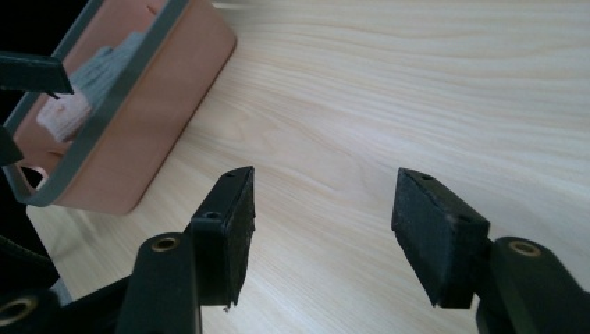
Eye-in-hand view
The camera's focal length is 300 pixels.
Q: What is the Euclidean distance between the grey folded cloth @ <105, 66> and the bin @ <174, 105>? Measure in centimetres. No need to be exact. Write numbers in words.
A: ten centimetres
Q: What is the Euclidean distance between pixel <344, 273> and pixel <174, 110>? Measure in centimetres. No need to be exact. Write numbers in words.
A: twenty-four centimetres
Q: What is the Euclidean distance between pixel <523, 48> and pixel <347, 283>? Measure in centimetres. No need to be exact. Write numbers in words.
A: nineteen centimetres
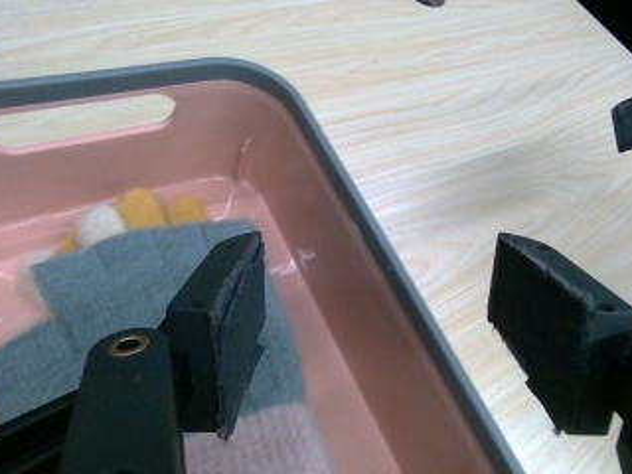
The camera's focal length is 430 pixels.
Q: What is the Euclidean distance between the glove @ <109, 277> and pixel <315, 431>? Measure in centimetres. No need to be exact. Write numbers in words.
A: eleven centimetres
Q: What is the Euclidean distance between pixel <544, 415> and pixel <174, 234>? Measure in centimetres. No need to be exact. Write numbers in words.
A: twenty-four centimetres
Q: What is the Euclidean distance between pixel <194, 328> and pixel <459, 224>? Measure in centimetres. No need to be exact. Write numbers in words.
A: twenty-eight centimetres
